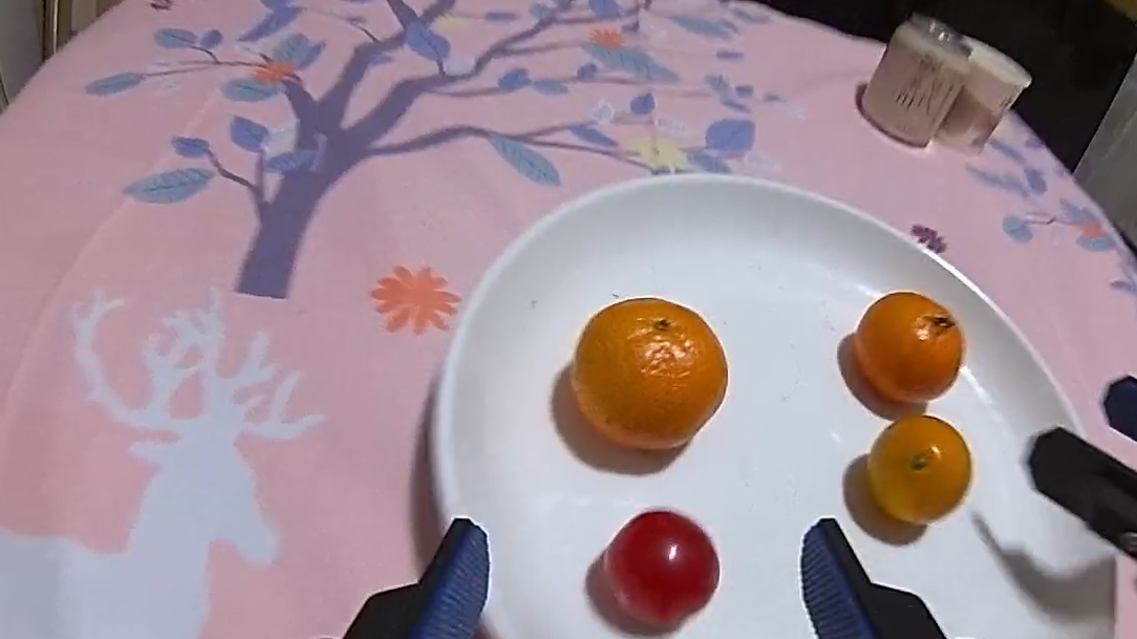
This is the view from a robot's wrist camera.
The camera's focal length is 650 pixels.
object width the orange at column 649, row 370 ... 5 centimeters.
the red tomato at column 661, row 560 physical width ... 3 centimeters.
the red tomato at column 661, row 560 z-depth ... 16 centimeters.
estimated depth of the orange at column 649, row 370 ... 18 centimeters.
